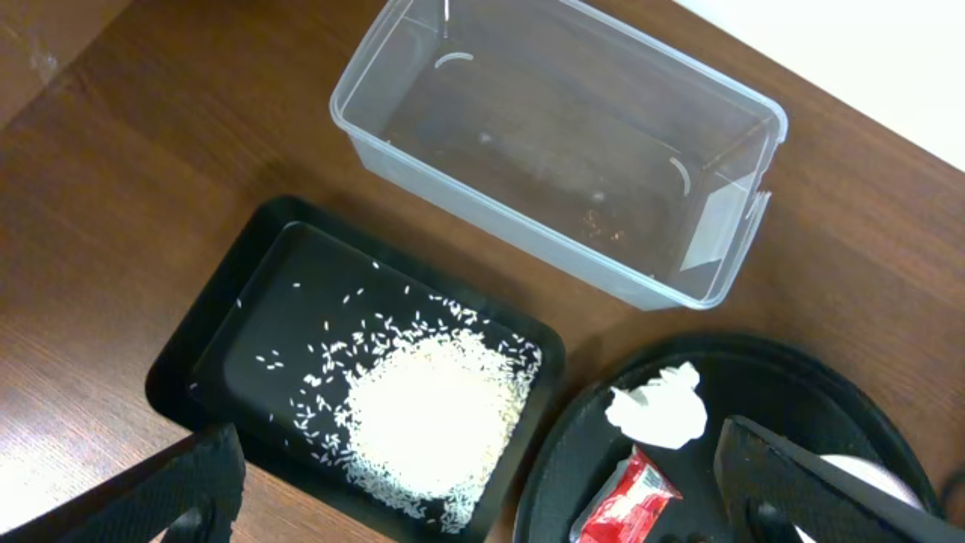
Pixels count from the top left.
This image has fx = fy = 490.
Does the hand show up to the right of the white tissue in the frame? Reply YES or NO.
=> NO.
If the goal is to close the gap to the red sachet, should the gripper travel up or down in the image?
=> Down.
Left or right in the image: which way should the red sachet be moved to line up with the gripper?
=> Left.
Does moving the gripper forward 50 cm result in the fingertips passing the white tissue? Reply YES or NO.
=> YES.
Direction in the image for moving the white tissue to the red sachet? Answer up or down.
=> Down.
